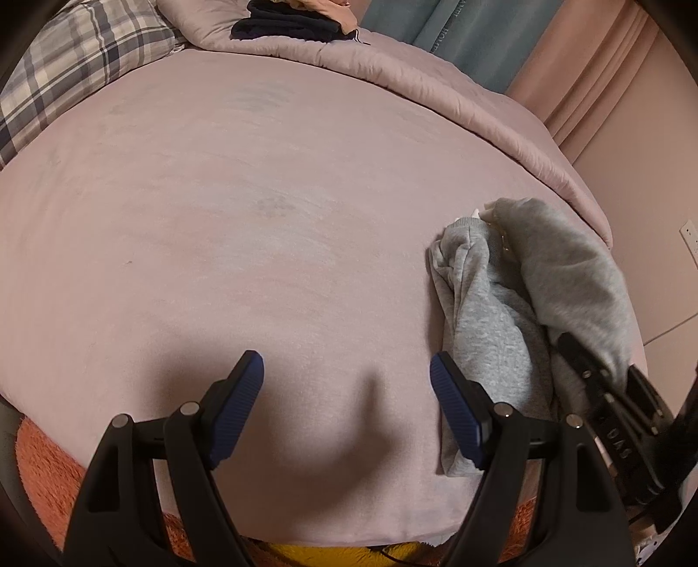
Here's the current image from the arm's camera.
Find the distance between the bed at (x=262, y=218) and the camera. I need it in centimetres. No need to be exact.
20 cm.

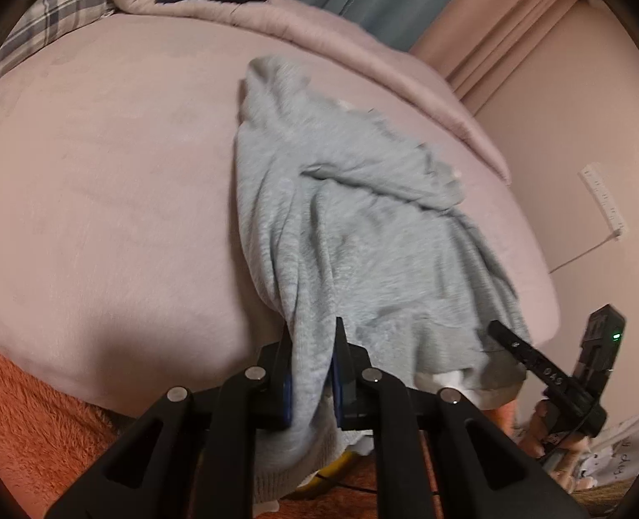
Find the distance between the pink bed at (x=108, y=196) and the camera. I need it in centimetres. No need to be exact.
13 cm.

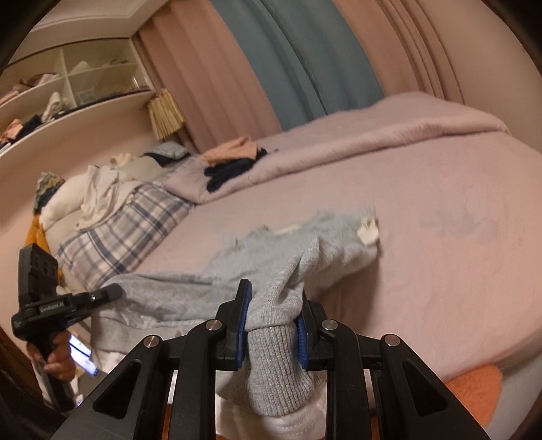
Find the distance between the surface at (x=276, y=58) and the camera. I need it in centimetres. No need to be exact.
110 cm.

